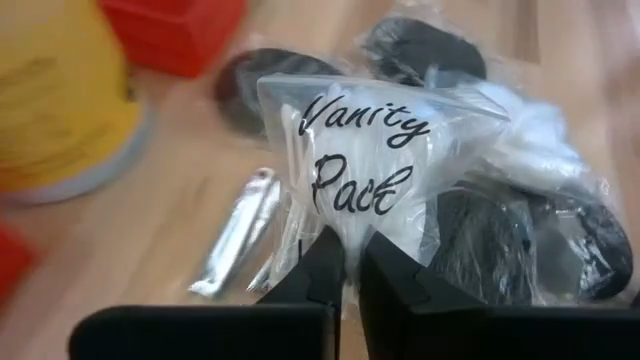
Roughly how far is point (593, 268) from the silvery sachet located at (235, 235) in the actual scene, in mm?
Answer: approx 199 mm
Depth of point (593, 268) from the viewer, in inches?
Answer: 7 in.
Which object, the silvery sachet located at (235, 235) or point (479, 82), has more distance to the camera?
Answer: Point (479, 82) is more distant.
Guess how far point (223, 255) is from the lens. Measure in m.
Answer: Roughly 0.17 m.
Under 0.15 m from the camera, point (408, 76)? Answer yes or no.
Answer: no
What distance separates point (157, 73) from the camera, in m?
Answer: Approximately 0.23 m.
